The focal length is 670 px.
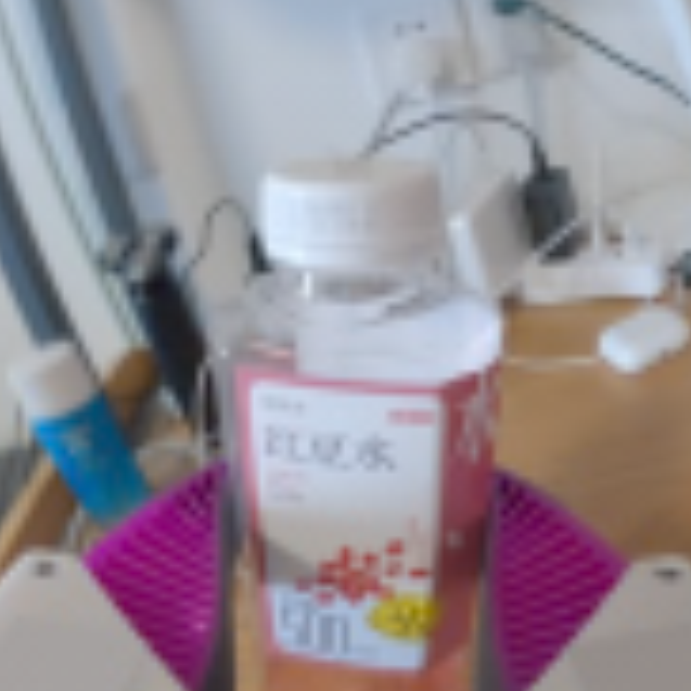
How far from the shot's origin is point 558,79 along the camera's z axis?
1.668ft

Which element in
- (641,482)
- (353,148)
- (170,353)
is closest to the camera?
(641,482)

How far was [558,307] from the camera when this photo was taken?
0.476 m

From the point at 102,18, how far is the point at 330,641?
541 mm

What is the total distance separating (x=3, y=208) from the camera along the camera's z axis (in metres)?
0.367

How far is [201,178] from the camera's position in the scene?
1.845 ft

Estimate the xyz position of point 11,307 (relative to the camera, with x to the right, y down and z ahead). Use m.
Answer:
(-0.354, -0.026, 0.644)

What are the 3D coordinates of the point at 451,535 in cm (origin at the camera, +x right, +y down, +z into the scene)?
(1.9, 3.6, 12.1)

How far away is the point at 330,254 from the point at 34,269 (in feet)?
1.120

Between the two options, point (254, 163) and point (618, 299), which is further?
point (254, 163)

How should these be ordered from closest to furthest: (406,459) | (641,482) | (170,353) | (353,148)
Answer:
1. (406,459)
2. (641,482)
3. (170,353)
4. (353,148)

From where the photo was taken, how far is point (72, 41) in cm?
47.4

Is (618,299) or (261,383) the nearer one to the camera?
(261,383)

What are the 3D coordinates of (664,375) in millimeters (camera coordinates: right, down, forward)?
(189, 26, 366)

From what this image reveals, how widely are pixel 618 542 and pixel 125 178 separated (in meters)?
0.468

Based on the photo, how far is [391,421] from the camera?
0.363ft

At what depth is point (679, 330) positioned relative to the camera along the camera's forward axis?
374mm

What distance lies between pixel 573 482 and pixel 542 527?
0.719 ft

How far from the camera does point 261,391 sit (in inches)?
4.47

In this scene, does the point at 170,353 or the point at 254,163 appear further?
the point at 254,163

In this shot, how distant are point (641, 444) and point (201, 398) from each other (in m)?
0.282

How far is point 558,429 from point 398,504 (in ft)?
0.891

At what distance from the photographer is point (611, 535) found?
28.6cm
